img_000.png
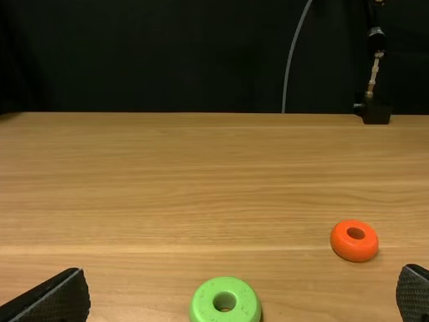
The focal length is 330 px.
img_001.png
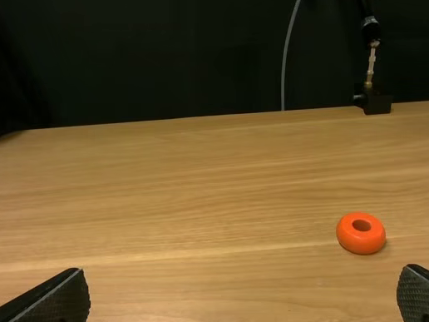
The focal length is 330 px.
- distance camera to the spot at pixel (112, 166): 475 mm
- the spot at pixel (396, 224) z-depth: 313 mm
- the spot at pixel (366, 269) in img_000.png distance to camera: 280 mm
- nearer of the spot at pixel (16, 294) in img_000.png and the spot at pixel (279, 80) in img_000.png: the spot at pixel (16, 294) in img_000.png
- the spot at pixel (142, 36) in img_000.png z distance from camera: 644 mm
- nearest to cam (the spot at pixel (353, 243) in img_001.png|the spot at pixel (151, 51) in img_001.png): the spot at pixel (353, 243) in img_001.png
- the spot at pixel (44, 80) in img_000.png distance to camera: 690 mm
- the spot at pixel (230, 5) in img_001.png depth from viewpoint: 614 mm
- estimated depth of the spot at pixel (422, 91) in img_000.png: 685 mm
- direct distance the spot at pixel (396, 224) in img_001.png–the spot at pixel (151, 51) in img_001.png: 536 mm
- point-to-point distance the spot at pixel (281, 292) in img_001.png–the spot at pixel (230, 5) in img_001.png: 535 mm
